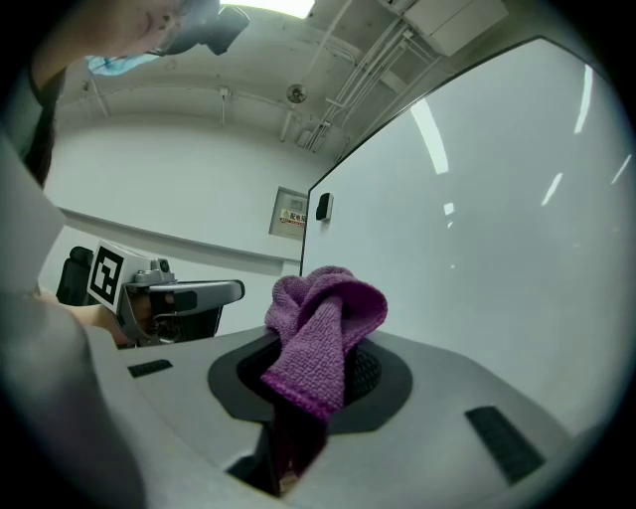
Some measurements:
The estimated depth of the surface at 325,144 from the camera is 1.86m.
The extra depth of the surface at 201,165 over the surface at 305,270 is 0.57m.
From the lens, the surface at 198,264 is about 1.13m away.
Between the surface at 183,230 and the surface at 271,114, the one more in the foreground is the surface at 183,230.
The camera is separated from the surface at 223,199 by 1.25m.
